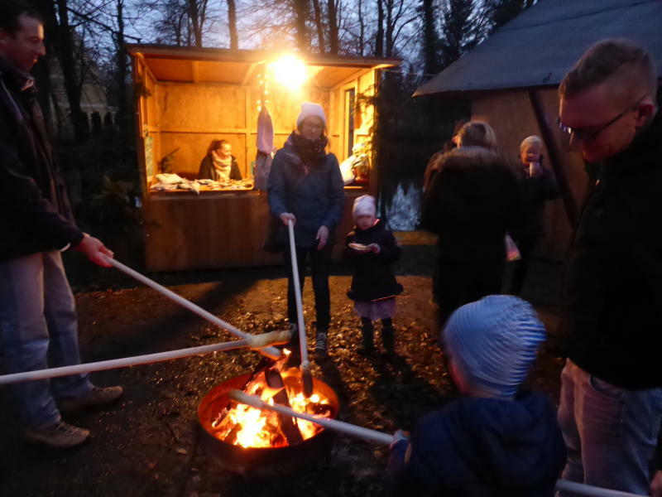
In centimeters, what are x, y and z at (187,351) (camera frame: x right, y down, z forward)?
(-75, 54, 252)

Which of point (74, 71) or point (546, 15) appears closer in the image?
point (546, 15)

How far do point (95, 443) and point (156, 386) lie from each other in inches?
34.7

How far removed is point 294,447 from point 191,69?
828cm

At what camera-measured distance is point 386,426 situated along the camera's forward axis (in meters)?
3.77

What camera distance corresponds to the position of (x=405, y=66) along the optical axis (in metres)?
23.5

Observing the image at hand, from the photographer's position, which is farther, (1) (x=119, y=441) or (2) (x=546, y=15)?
(2) (x=546, y=15)

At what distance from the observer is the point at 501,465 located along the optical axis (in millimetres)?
1458

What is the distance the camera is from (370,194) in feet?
26.7

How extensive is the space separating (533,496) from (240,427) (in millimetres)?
2246

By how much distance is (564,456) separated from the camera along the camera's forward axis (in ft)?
5.22

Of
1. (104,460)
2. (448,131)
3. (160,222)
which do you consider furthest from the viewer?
(448,131)

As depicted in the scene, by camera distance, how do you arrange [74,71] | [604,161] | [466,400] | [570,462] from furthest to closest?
[74,71] > [570,462] > [604,161] > [466,400]

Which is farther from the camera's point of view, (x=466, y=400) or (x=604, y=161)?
(x=604, y=161)

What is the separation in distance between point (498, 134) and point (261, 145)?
187 inches

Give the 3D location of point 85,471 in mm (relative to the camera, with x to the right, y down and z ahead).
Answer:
(-1627, 1479, 3217)

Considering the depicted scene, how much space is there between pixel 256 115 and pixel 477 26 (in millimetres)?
15248

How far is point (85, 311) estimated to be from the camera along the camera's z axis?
6.13 meters

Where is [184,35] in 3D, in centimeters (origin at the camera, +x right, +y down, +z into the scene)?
(-736, -1068, 2431)

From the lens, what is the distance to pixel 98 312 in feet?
20.0

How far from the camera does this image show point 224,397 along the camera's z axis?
3625mm

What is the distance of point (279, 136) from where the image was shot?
11062 mm

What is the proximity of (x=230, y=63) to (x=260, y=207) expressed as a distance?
2.59 metres
